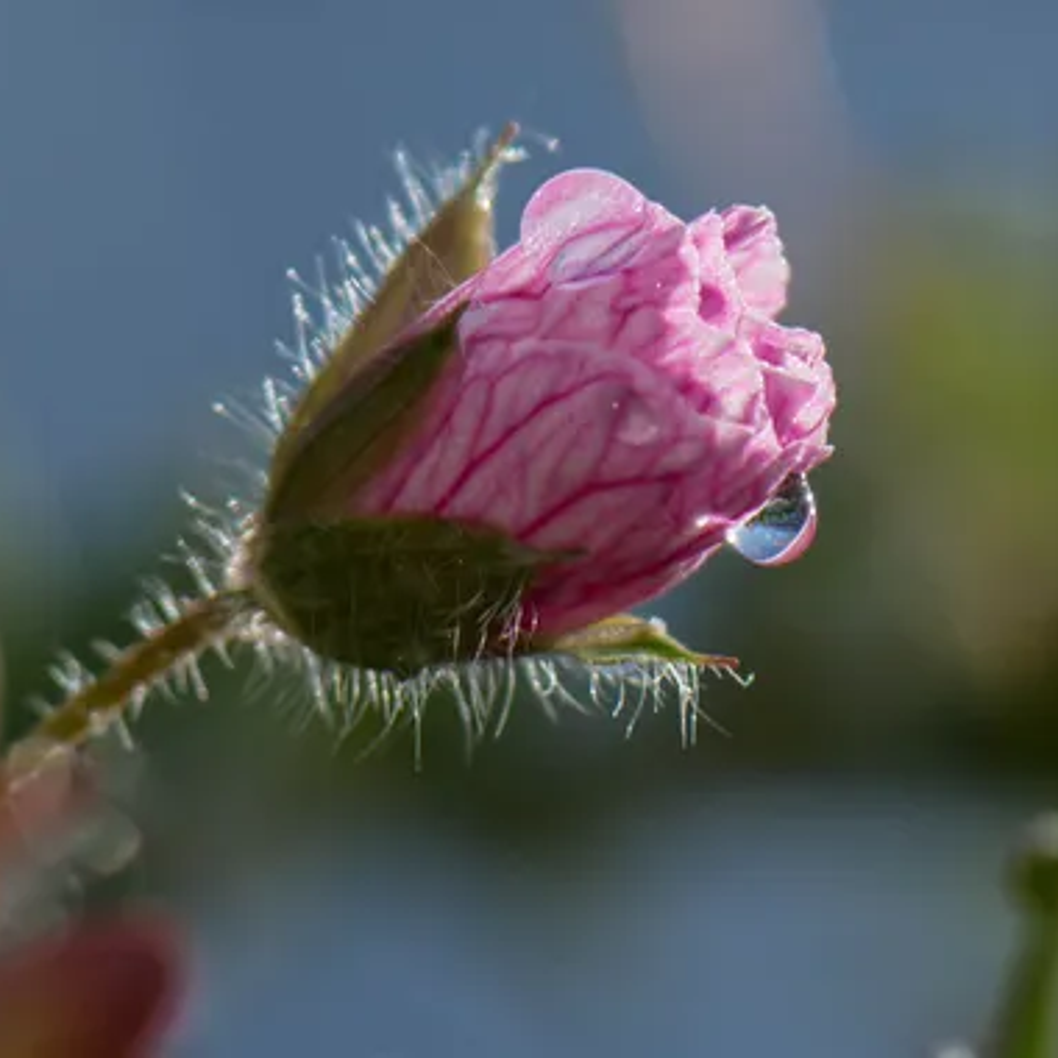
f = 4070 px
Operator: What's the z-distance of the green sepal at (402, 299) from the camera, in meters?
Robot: 0.082 meters from the camera.
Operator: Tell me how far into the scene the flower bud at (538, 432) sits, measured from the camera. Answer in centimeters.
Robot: Close to 7.7 centimeters.
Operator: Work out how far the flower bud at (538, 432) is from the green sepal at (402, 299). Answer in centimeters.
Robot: I get 0.6 centimeters.
